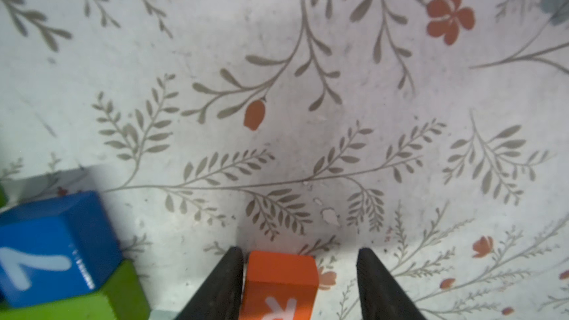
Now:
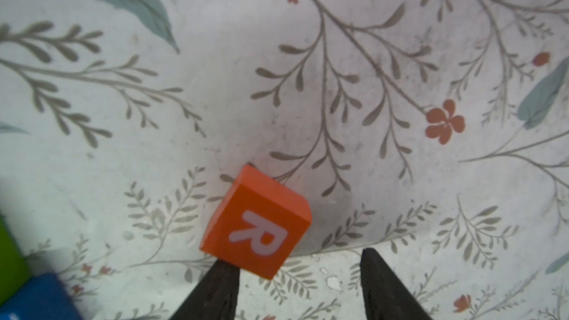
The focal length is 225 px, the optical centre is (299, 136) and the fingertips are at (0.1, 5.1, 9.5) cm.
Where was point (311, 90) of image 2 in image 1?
out of view
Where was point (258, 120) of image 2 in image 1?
[229, 15]
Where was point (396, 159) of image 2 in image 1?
[394, 64]
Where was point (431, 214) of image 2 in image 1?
[440, 135]
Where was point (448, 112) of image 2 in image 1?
[453, 3]
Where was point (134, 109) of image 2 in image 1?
[92, 5]
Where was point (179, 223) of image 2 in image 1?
[154, 141]
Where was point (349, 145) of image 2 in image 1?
[336, 47]
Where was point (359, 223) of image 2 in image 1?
[355, 144]
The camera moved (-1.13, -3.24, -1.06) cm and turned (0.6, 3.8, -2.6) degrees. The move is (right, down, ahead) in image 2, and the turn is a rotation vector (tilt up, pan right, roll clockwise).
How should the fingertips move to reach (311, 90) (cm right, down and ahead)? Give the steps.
Match in image 1: out of view, so can't triangulate
Depth ~ 8.5 cm
Right of the camera ~ 0.4 cm
Down from the camera ~ -1.6 cm
Offset = (right, down, depth) - fingertips = (0.4, -1.6, 8.5) - (0.1, 5.1, 9.5) = (0.3, -6.7, -1.0) cm
Between the fingers? no
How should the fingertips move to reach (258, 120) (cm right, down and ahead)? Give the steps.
Match in image 1: (229, 15)
Lens distortion: small
Corrected for the turn = (229, 15) rotated by (-0.6, -3.8, 2.6) degrees = (218, 12)
Disparity in y = 12 - 120 = -108 px
Pixels from centre = 12 - 136 = -124 px
Depth = (focal length * move down - pixels from centre * move ahead) / disparity = (225 * (-3.24) - (-124) * (-1.06)) / (-108) = (-729 - 131.44) / (-108) = -860.44 / (-108) = 8.0 cm
Right of the camera = (x - centre x) * depth / focal length = (258 - 299) * 8.0 / 225 = -1.5 cm
Down from the camera = (y - centre y) * depth / focal length = (120 - 136) * 8.0 / 225 = -0.6 cm
Offset = (right, down, depth) - fingertips = (-1.5, -0.6, 8.0) - (0.1, 5.1, 9.5) = (-1.6, -5.7, -1.5) cm
Between the fingers? no
